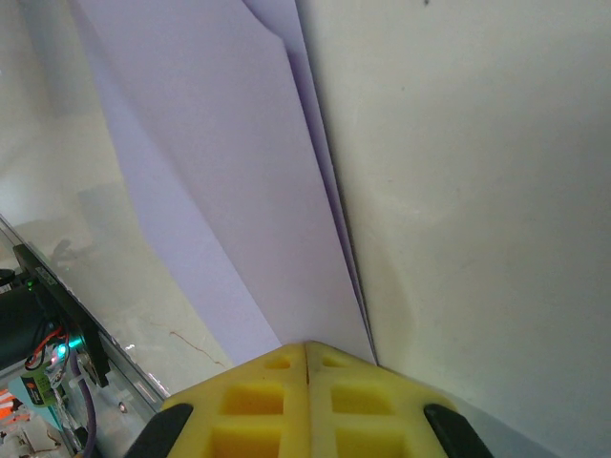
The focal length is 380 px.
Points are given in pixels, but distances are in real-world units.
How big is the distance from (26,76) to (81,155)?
56 mm

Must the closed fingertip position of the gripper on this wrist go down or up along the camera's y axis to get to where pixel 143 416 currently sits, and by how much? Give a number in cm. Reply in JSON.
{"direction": "down", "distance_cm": 10.1}

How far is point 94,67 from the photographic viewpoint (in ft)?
0.40

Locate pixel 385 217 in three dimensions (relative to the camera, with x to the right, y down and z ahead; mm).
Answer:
(14, -2, 64)

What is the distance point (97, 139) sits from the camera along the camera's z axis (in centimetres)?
14.3

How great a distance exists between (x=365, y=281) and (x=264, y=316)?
38 mm

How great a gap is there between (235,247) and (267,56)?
49 mm

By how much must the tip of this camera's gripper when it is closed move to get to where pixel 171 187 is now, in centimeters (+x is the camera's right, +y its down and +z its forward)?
(-4.1, -4.6, 1.9)

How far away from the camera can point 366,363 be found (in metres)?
0.08

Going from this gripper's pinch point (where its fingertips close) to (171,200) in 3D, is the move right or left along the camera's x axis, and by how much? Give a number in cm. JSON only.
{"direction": "left", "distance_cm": 4.2}

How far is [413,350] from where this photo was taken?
7.0 cm

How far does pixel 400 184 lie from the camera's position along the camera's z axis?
6.0cm

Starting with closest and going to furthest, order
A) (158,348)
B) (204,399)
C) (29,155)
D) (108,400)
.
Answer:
(204,399) → (158,348) → (29,155) → (108,400)

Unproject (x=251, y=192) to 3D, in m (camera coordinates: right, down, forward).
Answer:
(-0.012, -0.008, 0.085)

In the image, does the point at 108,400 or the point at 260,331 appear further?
the point at 108,400

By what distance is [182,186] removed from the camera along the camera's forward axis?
0.351ft

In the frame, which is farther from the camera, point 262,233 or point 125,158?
point 125,158

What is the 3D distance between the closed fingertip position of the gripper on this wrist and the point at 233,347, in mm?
40

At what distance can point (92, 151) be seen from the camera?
152 millimetres

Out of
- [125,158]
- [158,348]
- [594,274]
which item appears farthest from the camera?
[158,348]

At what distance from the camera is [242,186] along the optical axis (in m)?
0.09

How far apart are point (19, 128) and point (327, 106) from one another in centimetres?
24.4

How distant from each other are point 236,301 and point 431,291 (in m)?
0.06

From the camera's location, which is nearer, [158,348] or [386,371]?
[386,371]

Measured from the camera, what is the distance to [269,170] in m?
0.08

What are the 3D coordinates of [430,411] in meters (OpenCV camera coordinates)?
(0.021, 0.030, 0.061)

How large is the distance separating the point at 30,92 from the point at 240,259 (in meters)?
0.16
